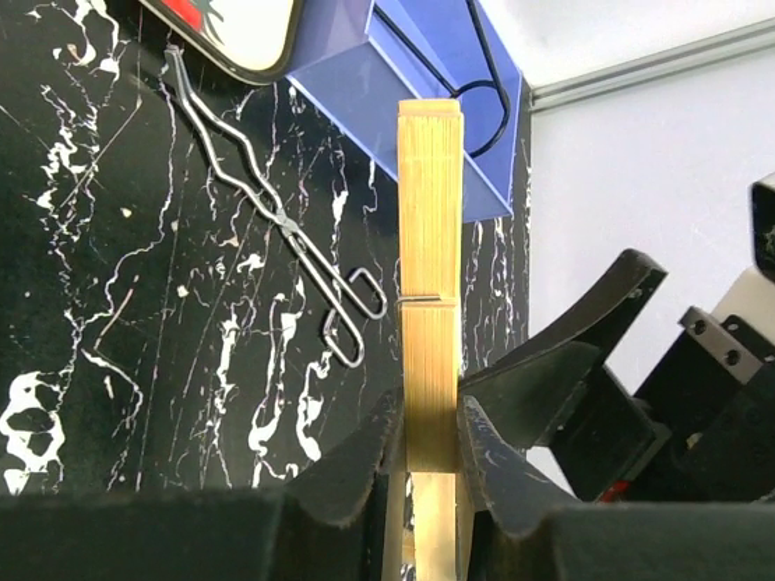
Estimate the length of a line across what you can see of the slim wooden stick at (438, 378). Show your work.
Physical span ≈ 1.2 cm
Edges: (404, 378), (457, 378)
Apparent span = 457 - 404 = 53 px
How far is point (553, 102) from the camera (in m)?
0.847
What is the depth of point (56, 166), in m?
0.249
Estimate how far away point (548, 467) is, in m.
0.752
